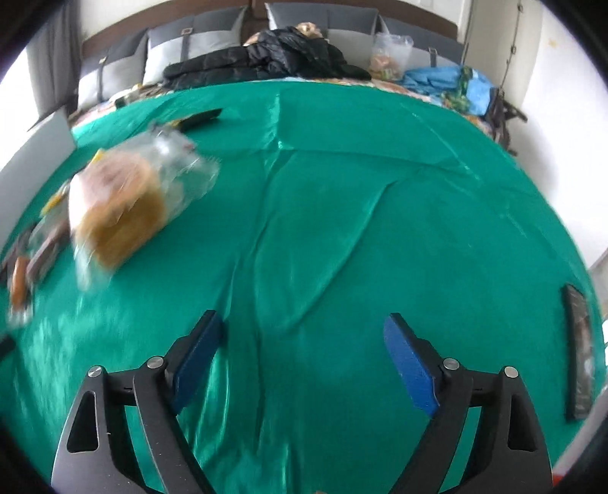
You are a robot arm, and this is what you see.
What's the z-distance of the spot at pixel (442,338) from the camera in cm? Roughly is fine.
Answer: 11cm
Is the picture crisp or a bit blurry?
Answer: A bit blurry
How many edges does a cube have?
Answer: Twelve
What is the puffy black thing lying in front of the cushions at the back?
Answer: It looks like a jacket
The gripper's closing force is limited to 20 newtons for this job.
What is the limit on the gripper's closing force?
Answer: The closing force is limited to 20 newtons.
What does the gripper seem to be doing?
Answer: It is held open over a covered surface, perhaps about to pick something up.
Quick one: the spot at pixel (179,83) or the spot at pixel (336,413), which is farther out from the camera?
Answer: the spot at pixel (179,83)
